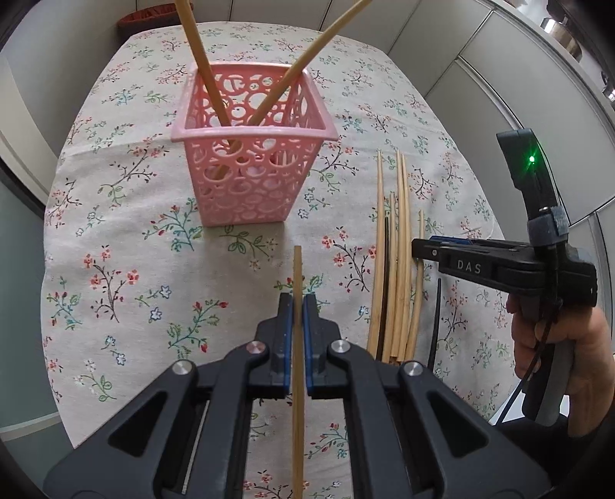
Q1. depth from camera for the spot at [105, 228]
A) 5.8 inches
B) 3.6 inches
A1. A)

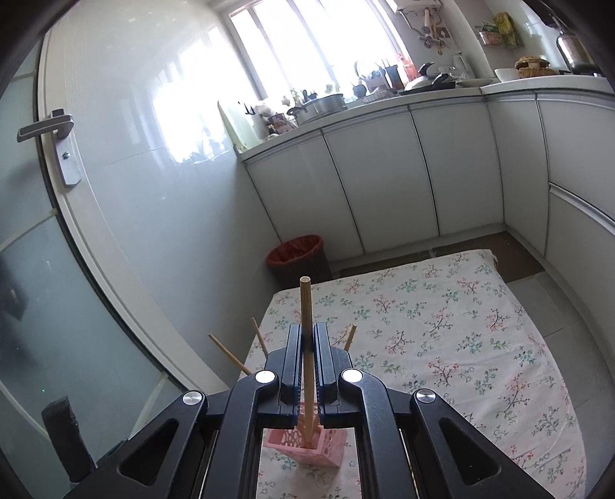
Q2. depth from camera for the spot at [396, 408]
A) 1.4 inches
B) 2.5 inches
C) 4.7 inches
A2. B)

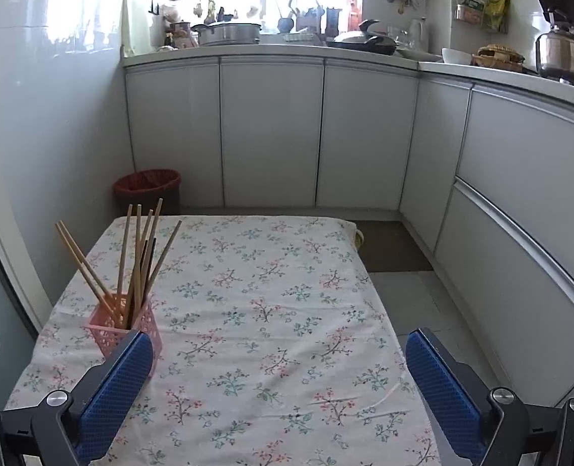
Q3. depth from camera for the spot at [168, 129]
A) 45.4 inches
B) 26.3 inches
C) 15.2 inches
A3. A)

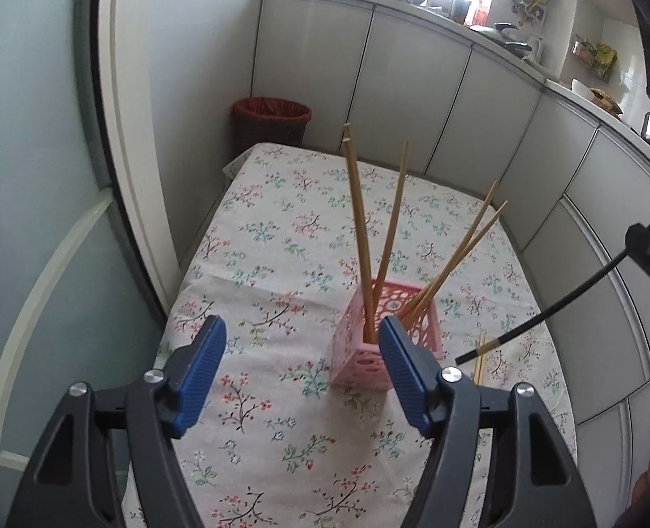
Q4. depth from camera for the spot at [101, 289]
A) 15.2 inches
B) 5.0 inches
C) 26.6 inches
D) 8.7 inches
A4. D)

